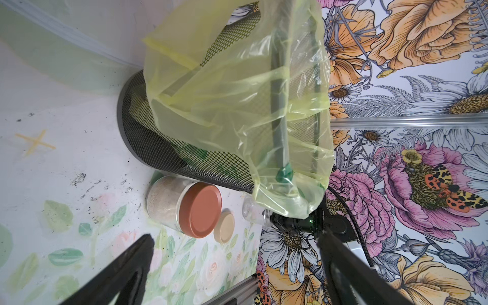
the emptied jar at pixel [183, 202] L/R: left
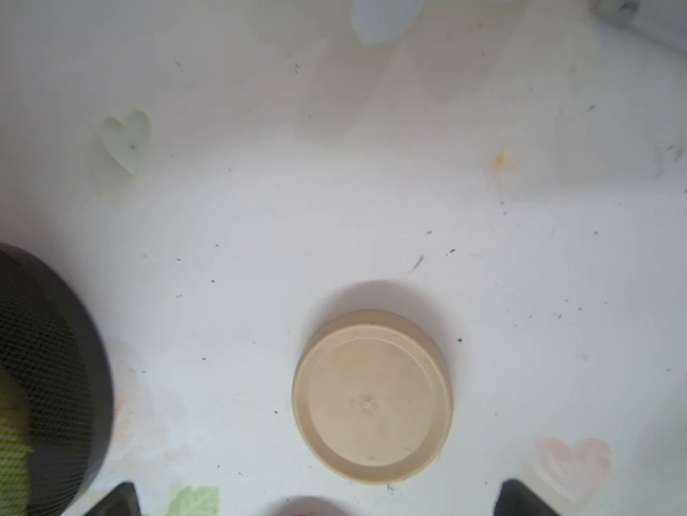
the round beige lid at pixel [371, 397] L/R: right
